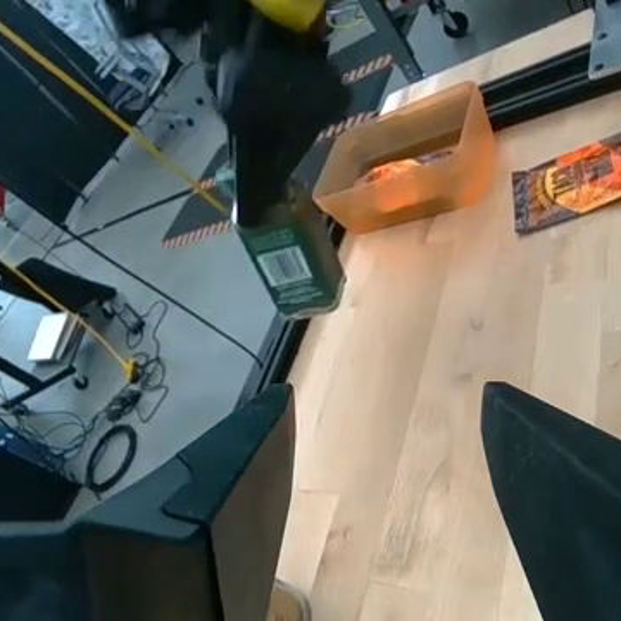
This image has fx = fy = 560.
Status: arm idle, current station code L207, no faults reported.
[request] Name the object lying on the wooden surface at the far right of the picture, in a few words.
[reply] A black and orange packet
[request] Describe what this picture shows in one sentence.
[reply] A black gripper holds a green container with a barcode beside a light wooden table with an orange bin and a packet on it, while another gripper's dark jaws show in the foreground and cables lie on the grey floor.
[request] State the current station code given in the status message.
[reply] L207
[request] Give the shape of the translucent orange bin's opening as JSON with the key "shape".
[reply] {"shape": "rectangular"}
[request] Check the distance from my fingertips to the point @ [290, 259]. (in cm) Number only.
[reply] 24.0
